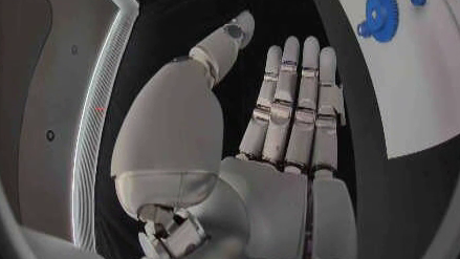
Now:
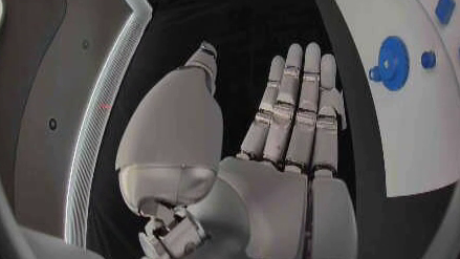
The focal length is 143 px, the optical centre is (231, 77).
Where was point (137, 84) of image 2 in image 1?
[130, 81]
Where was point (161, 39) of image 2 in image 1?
[150, 32]
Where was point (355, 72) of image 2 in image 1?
[346, 38]
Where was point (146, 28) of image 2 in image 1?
[134, 25]
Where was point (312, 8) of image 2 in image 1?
out of view
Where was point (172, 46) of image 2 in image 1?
[161, 38]
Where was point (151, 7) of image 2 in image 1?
[138, 3]
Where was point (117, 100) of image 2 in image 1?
[112, 100]
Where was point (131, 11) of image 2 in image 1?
[117, 9]
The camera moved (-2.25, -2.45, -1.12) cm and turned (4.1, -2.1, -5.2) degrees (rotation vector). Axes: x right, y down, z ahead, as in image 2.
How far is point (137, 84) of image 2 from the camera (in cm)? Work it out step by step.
Match in image 1: (130, 81)
Lens distortion: too large to triangulate
Depth ≈ 124.0 cm
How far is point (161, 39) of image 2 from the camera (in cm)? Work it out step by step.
Match in image 1: (150, 32)
Lens distortion: too large to triangulate
Depth ≈ 134.6 cm
